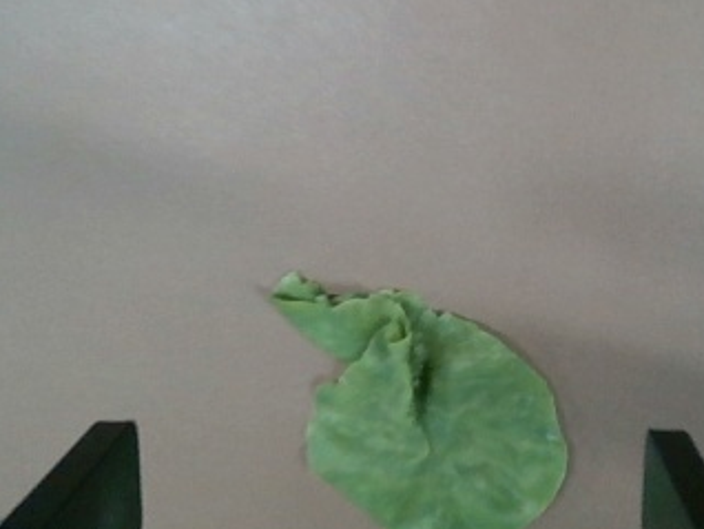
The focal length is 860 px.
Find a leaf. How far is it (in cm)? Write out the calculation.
Pixel: (437, 421)
Edge pixels: (275, 291), (539, 517)
Apparent size = √((539 − 275)² + (517 − 291)²) = 348 px
True size ≈ 15.3 cm
Depth = focal length × true size ÷ apparent size = 860 × 15.3 ÷ 348 = 37.8 cm
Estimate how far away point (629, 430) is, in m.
0.378
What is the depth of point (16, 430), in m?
0.389
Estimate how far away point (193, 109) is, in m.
0.378
